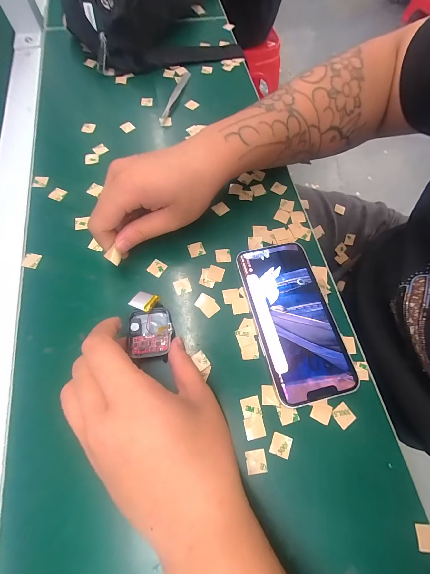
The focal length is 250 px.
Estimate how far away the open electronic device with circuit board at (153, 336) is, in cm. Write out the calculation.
Edge pixels: (155, 307), (155, 357)
Real size across the line of sight ≈ 4.4 cm
Size in the image = 357 − 307 = 50 px
Depth = focal length × real size / size in the image = 250 × 4.4 / 50 = 22.0 cm
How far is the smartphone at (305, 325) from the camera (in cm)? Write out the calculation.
Edge pixels: (271, 246), (322, 400)
Real size across the line of sight ≈ 14.9 cm
Size in the image = √((322 − 271)² + (400 − 246)²) = 162 px
Depth = focal length × real size / size in the image = 250 × 14.9 / 162 = 23.0 cm
